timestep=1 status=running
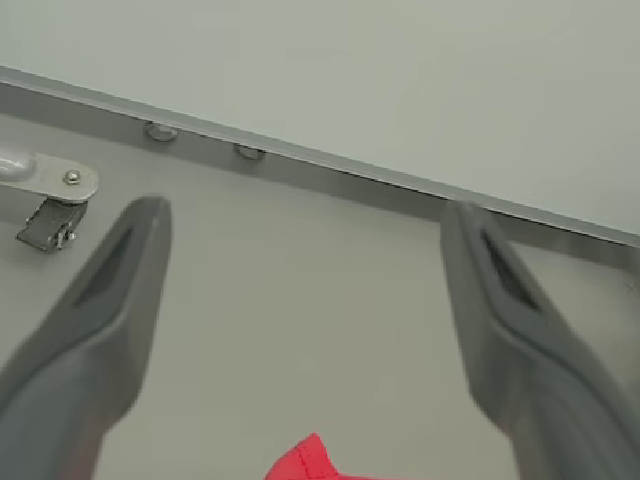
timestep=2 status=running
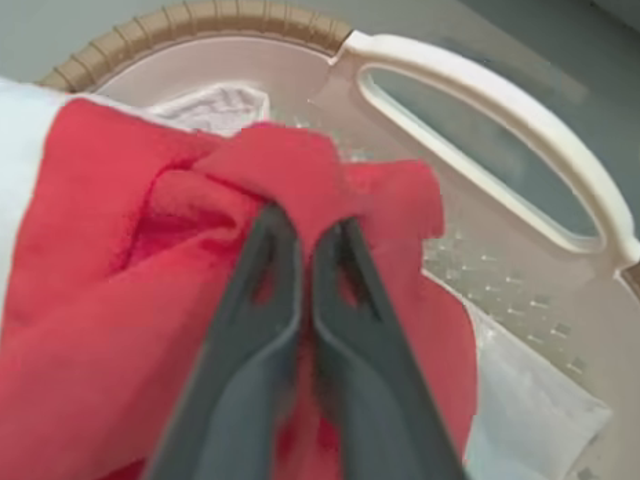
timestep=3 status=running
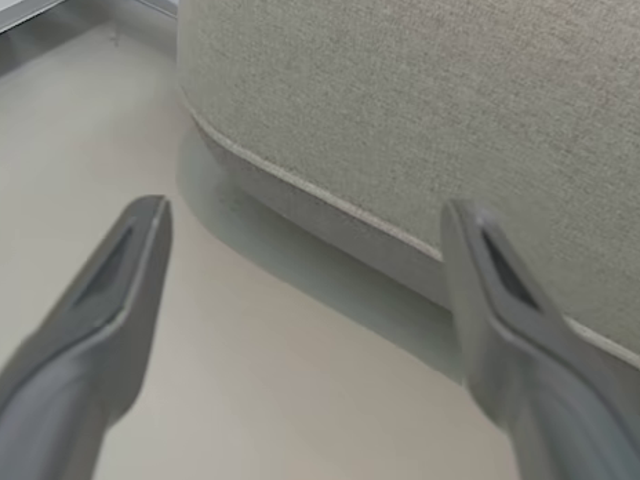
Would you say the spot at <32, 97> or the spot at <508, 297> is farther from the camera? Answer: spot at <32, 97>
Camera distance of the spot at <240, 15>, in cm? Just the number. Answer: 37.2
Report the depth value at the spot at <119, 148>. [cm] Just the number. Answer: 57.8
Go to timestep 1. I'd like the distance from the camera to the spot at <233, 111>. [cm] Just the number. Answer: 68.3
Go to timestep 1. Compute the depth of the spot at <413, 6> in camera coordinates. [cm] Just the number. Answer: 59.9
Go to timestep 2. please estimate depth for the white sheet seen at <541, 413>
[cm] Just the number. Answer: 27.4
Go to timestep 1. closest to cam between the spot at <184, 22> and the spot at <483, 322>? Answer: spot at <483, 322>
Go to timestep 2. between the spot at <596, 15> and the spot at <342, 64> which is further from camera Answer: spot at <596, 15>
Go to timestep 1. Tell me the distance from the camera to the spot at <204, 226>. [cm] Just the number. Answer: 71.0
